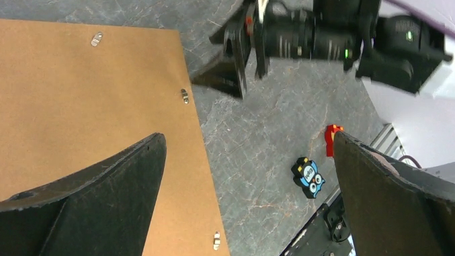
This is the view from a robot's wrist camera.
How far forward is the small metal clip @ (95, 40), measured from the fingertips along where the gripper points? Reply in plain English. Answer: Projected onto the approach axis, the distance from the fingertips to the small metal clip @ (95, 40) comes to 0.221 m.
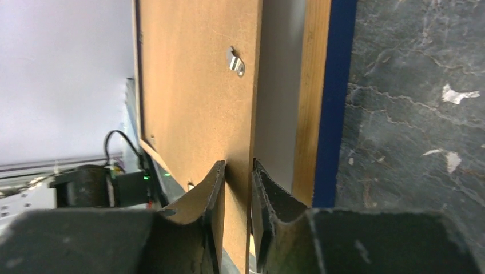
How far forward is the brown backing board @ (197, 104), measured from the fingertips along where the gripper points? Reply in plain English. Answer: Projected onto the approach axis, the distance from the fingertips to the brown backing board @ (197, 104) comes to 0.070 m.
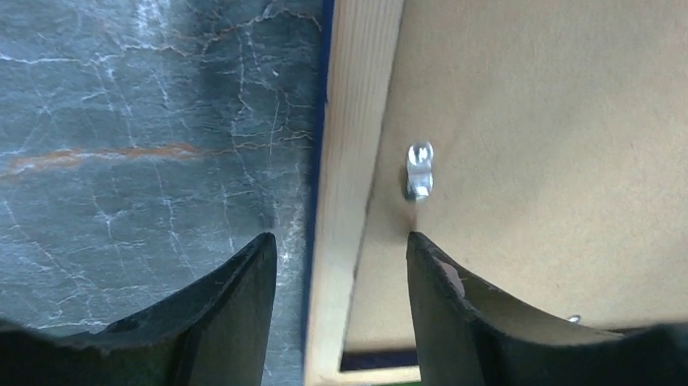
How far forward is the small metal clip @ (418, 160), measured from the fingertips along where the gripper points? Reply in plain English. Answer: Projected onto the approach axis, the distance from the fingertips to the small metal clip @ (418, 160) comes to 0.014 m.
